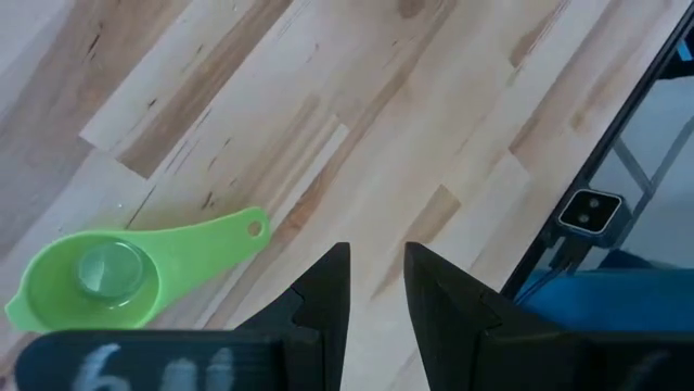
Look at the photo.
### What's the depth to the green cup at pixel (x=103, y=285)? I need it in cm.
Approx. 21.8 cm

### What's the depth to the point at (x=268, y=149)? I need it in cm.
Approx. 24.8 cm

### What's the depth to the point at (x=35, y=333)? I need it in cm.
Approx. 21.4 cm

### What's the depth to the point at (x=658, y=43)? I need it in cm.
Approx. 38.5 cm

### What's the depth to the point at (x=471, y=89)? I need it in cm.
Approx. 30.4 cm

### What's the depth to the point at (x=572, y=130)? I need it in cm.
Approx. 35.8 cm

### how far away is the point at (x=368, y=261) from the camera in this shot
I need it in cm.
Approx. 29.4 cm

